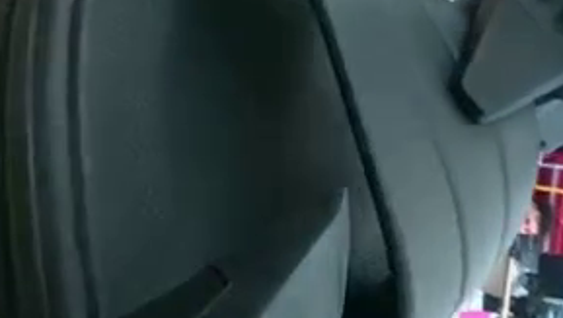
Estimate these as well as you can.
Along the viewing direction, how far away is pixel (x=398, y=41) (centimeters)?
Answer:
13.5 cm
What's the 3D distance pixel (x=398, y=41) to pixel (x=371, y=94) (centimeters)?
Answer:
2.1 cm
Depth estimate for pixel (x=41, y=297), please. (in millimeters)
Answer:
95 mm
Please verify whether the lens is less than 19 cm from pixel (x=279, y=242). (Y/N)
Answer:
Y
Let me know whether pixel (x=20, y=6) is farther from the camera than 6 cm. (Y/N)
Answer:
Y
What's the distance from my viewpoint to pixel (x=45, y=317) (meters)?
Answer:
0.095 m
